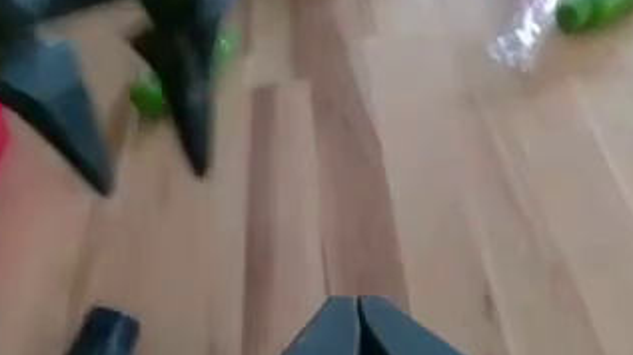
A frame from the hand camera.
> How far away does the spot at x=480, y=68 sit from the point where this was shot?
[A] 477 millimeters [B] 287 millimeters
A
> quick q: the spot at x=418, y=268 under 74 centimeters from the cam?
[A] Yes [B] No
A
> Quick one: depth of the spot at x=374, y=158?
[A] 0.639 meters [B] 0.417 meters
B
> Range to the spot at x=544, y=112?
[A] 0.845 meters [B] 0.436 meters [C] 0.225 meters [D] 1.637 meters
B
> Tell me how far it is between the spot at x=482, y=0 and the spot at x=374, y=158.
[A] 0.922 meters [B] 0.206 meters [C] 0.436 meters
B
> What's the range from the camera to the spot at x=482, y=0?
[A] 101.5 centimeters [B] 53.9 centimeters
B
